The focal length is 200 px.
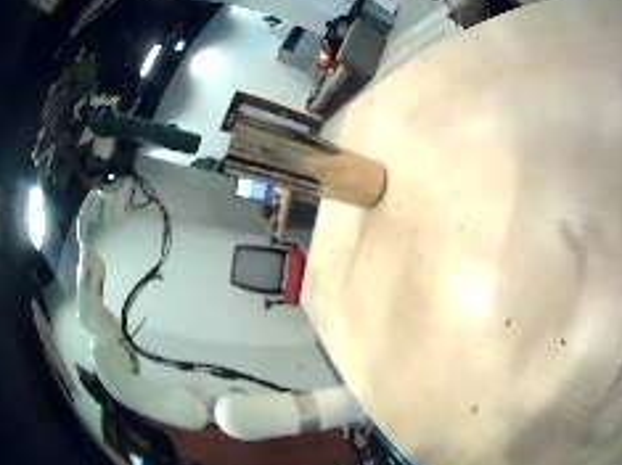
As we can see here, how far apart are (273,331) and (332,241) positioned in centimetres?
185.6

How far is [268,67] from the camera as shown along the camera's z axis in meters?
3.12

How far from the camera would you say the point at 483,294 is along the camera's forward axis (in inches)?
5.96

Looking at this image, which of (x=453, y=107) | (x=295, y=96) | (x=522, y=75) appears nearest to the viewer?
(x=522, y=75)

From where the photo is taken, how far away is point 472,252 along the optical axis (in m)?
0.17

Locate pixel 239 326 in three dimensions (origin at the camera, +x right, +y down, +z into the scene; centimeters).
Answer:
(-74.7, 91.5, 192.0)

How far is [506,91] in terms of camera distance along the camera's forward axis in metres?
0.13

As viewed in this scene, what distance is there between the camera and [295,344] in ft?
6.65

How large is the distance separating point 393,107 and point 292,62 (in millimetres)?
4003

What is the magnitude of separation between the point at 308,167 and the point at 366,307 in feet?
0.88

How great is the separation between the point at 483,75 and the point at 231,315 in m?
2.33

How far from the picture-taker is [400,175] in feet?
1.04

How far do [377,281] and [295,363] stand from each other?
78.07 inches

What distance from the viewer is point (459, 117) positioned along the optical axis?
203mm

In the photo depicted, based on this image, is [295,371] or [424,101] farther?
[295,371]

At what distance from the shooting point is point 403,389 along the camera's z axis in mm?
228

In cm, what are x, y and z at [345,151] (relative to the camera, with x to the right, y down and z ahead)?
(5.5, -14.3, 33.3)

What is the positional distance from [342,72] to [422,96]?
272.4 cm

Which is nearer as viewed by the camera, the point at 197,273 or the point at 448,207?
the point at 448,207

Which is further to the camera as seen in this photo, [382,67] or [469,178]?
[382,67]

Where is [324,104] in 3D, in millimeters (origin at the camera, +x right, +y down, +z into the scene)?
(107, -2181, 3041)

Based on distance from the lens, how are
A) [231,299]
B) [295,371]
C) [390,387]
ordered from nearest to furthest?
[390,387] → [295,371] → [231,299]

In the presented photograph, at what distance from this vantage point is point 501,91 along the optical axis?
134 millimetres
